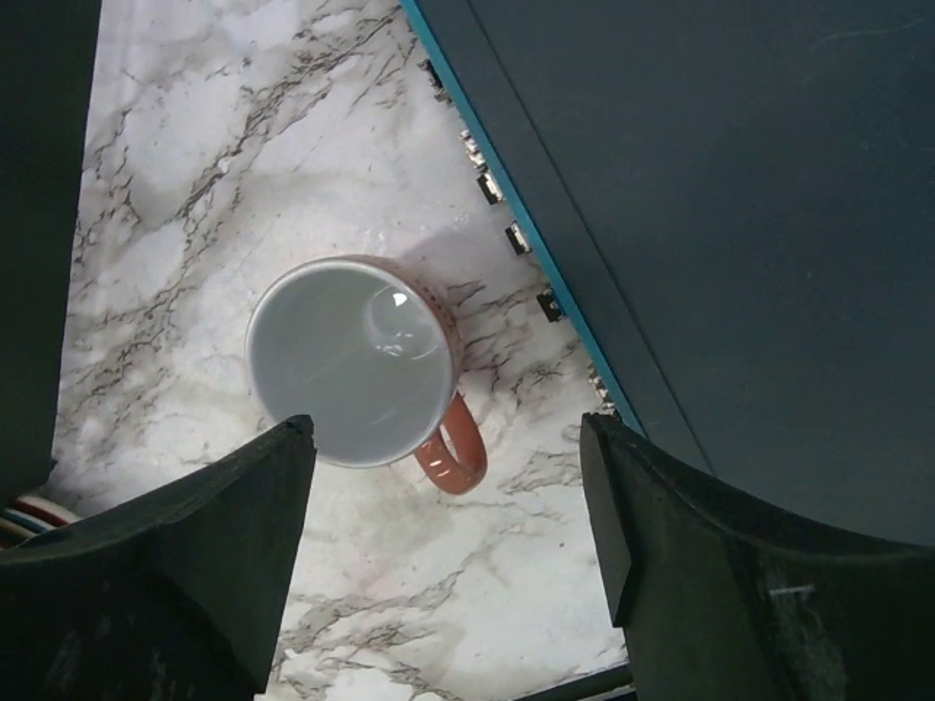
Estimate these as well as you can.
required lateral move for the mug seen at [355, 346] = left
